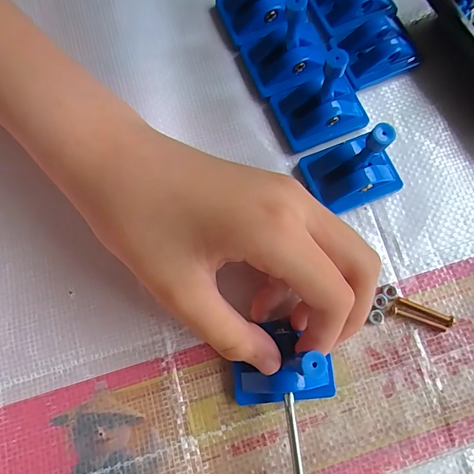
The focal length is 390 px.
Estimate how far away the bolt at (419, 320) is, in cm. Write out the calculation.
Opposite edges: (391, 309), (447, 329)
Real size ≈ 2.8 cm
Size in the image = sqrt((447 - 391)^2 + (329 - 309)^2) = 59 px
Depth = focal length * real size / size in the image = 390 * 2.8 / 59 = 18.5 cm
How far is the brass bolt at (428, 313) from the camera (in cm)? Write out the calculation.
Opposite edges: (395, 300), (454, 323)
Real size ≈ 3.0 cm
Size in the image = sqrt((454 - 395)^2 + (323 - 300)^2) = 63 px
Depth = focal length * real size / size in the image = 390 * 3.0 / 63 = 18.6 cm
